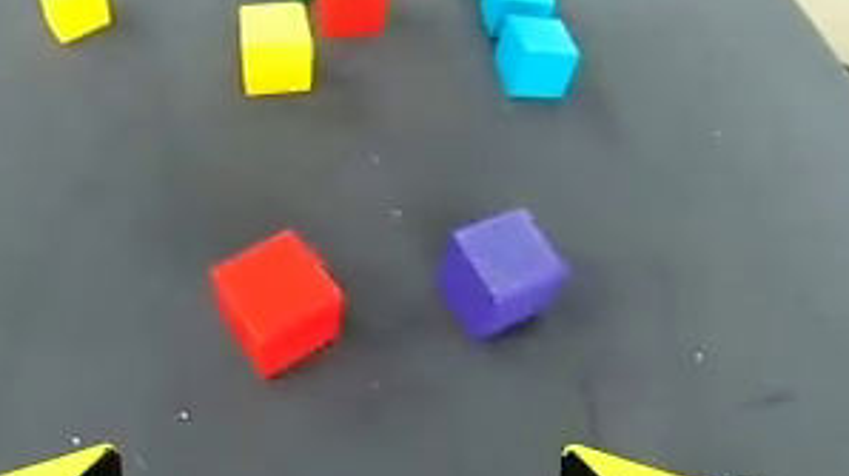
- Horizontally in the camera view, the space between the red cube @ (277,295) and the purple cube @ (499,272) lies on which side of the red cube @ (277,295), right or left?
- Right
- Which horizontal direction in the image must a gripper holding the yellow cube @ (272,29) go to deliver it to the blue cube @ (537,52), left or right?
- Right
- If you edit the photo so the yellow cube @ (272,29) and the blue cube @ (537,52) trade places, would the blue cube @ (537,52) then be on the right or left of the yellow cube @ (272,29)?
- Left
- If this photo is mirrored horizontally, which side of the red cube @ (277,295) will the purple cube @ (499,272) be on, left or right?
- Left
